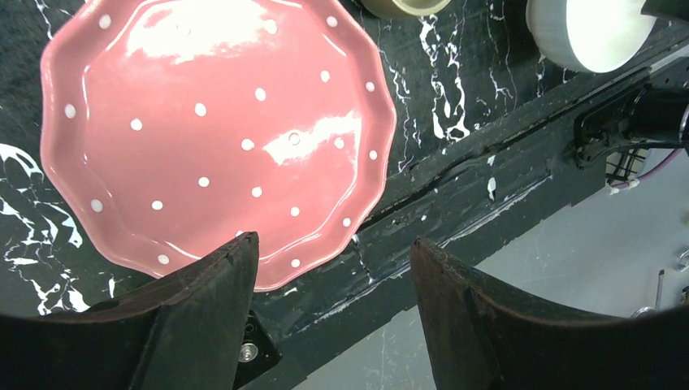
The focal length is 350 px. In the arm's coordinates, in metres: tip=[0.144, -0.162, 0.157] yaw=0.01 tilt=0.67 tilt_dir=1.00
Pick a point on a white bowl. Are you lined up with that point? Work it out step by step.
White bowl: at (589, 32)
Where the gripper would land if lowered straight down: (276, 183)
Offset right in the picture ≈ 0.260 m
Offset up in the picture ≈ 0.102 m
Picture right, in the arm's axes = (cos(yaw), sin(yaw)) = (cos(0.01), sin(0.01)) = (1.000, 0.010)
Picture up, in the arm's axes = (-sin(yaw), cos(yaw)) = (-0.010, 1.000)
Move = offset right × picture right + offset up × picture up = 0.260 × (1.000, 0.010) + 0.102 × (-0.010, 1.000) = (0.259, 0.105) m
Goal = tip + move = (0.144, -0.162) + (0.259, 0.105) = (0.403, -0.057) m
Length of the move = √(0.259² + 0.105²) = 0.279 m
Lined up (within 0.02 m)? 0.279 ≥ 0.02, so no
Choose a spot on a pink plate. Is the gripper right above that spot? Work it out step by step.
Pink plate: at (218, 109)
Where the gripper would land if lowered straight down: (276, 183)
Offset right in the picture ≈ -0.032 m
Offset up in the picture ≈ 0.048 m
Picture right, in the arm's axes = (cos(yaw), sin(yaw)) = (cos(0.01), sin(0.01)) = (1.000, 0.010)
Picture up, in the arm's axes = (-sin(yaw), cos(yaw)) = (-0.010, 1.000)
Move = offset right × picture right + offset up × picture up = -0.032 × (1.000, 0.010) + 0.048 × (-0.010, 1.000) = (-0.032, 0.048) m
Goal = tip + move = (0.144, -0.162) + (-0.032, 0.048) = (0.112, -0.114) m
Length of the move = √((-0.032)² + 0.048²) = 0.058 m
Lined up (within 0.02 m)? 0.058 ≥ 0.02, so no
